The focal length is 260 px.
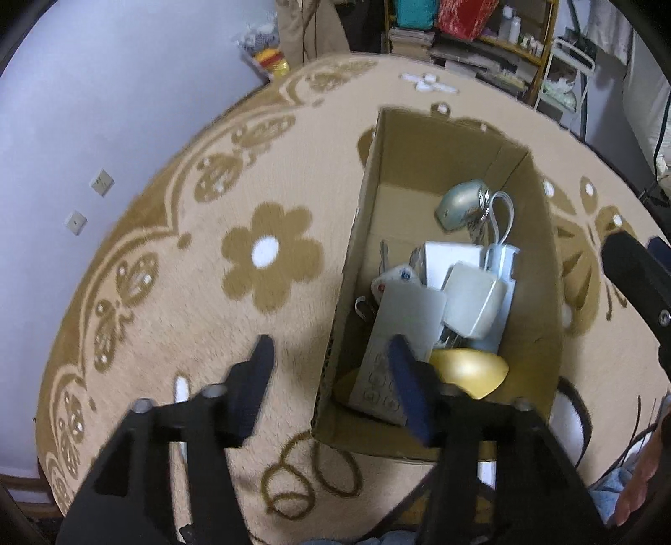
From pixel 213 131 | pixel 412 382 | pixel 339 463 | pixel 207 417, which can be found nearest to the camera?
pixel 207 417

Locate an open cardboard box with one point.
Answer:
(361, 235)

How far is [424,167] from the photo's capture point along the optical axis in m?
0.233

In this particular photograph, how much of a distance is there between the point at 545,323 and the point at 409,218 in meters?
0.172

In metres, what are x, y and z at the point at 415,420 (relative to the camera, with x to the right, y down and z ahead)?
(0.027, 0.047, 0.071)

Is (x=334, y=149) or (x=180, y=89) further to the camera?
(x=180, y=89)

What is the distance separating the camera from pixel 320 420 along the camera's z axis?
0.125 meters

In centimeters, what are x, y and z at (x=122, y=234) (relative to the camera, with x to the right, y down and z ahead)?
(-34.9, -6.6, 32.3)

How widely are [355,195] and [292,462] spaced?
10.94 inches

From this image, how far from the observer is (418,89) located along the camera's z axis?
0.348 metres

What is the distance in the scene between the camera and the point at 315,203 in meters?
0.278

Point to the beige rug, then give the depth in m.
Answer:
[189,294], 0.256 m

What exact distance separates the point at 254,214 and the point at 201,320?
13.2 centimetres

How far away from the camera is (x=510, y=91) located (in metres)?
0.687

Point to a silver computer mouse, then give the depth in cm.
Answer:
(459,203), 21.0 cm

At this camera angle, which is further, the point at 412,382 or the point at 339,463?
the point at 339,463

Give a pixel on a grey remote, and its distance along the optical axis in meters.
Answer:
(412, 311), 0.181 meters

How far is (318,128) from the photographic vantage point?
32.7 cm

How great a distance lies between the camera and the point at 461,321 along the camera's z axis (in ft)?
0.577

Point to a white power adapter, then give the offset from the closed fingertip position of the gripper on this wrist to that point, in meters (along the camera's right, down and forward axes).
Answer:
[474, 302], offset (0.107, -0.014, 0.043)

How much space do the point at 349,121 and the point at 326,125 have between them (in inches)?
1.34

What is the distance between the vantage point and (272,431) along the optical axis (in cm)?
20.1
